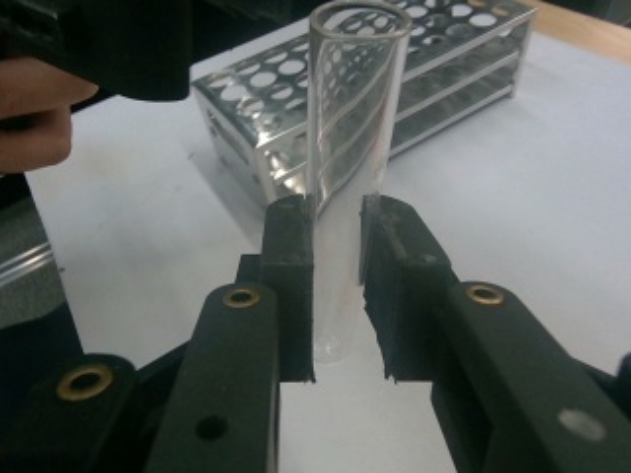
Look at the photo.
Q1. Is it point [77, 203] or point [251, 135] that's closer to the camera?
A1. Point [251, 135] is nearer.

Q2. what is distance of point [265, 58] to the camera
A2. The depth is 31.8 cm.

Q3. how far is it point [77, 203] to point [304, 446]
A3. Just about 26.6 cm.

